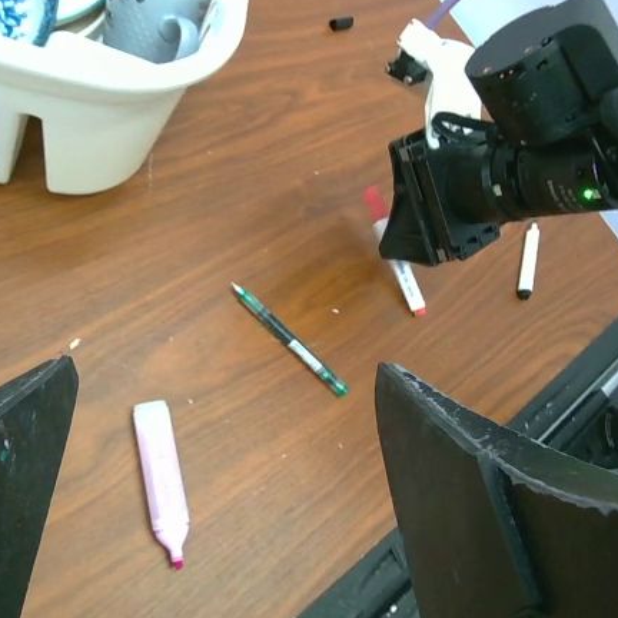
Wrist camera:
Suppose the planner flips the frame vertically. Which side, left or right, holds the basket at pixel (116, 135)? -> left
To set a cup down right next to the basket at pixel (116, 135), which side of the image should it go on, right or left? -> left
